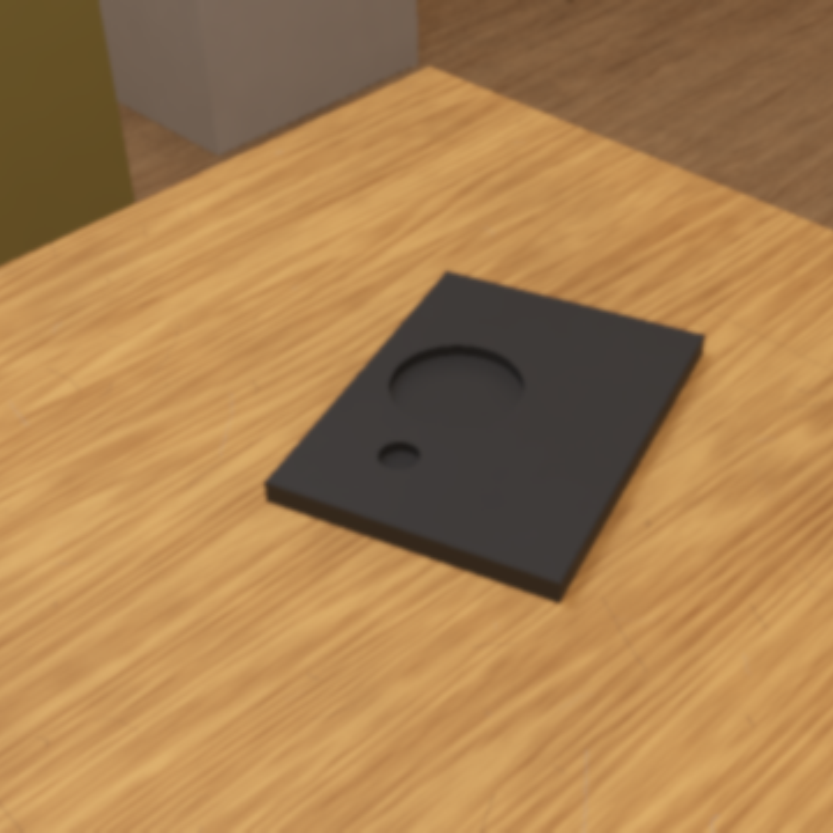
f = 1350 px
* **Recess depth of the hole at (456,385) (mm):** 4
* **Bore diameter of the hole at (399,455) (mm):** 13
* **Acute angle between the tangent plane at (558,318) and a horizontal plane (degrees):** 0
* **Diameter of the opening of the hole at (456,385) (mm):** 43
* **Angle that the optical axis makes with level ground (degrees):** 40
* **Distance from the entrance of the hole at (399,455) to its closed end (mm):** 4
